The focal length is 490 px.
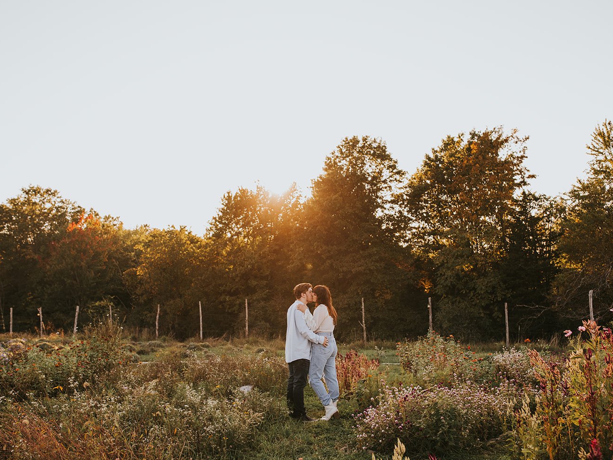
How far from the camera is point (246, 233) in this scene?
98.4ft

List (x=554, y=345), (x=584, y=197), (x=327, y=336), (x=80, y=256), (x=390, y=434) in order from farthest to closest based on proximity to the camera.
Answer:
(x=80, y=256) > (x=584, y=197) > (x=554, y=345) > (x=327, y=336) > (x=390, y=434)

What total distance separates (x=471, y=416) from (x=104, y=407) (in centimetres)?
364

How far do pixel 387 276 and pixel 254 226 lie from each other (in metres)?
10.5

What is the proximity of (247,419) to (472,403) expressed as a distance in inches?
90.9

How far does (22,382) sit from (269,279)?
20.1m

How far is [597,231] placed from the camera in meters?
17.6

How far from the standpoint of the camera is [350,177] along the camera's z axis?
2485 cm

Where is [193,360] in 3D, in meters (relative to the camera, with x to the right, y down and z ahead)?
(-2.08, 2.41, 8.91)

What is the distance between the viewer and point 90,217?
115 feet

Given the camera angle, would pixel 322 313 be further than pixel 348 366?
No

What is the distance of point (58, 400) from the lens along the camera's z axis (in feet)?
19.4

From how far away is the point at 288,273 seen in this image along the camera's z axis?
2606 centimetres

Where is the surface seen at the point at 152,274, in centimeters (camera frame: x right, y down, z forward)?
(-902, 263, 2843)

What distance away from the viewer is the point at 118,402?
590 cm

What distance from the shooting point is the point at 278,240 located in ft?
91.3

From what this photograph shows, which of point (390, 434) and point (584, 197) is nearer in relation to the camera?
point (390, 434)

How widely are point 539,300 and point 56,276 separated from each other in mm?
27959

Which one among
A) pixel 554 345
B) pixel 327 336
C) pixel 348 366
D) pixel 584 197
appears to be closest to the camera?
pixel 327 336

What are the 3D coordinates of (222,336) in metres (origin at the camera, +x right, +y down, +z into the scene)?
(-3.82, 4.82, 21.94)

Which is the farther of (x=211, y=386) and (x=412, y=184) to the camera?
(x=412, y=184)

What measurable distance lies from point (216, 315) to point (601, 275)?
707 inches

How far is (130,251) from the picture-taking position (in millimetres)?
36574
